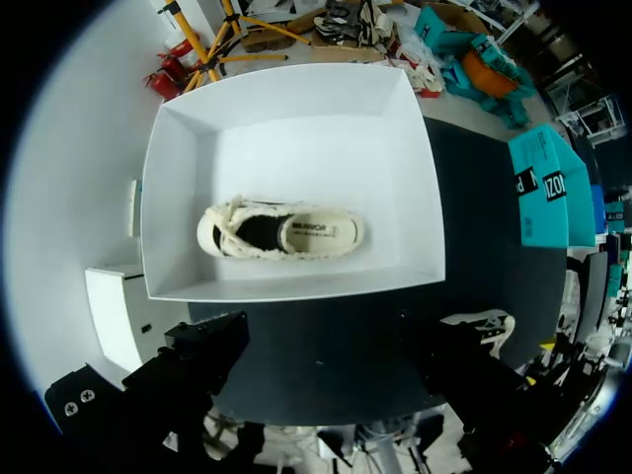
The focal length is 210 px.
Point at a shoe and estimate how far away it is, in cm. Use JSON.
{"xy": [240, 227], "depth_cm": 28.4}
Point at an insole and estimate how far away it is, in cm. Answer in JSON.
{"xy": [319, 232], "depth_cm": 31.7}
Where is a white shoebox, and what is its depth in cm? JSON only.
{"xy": [332, 135], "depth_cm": 33.9}
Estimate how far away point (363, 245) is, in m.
0.342
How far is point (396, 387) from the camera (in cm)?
35.1
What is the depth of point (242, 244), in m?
0.254
